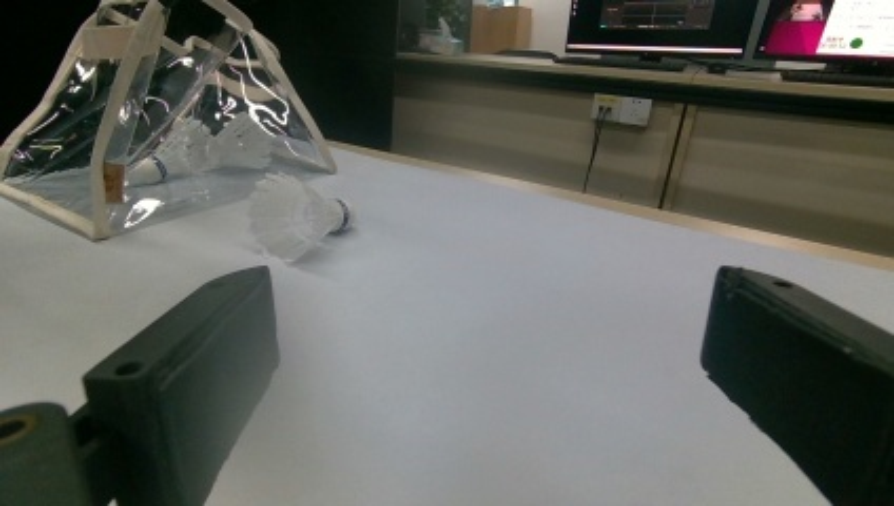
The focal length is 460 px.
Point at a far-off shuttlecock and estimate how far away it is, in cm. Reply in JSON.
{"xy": [294, 216], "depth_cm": 31.5}
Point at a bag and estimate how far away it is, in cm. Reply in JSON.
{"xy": [159, 127], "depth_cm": 36.4}
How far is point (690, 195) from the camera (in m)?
1.016
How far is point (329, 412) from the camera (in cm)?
19.9
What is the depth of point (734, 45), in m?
1.074
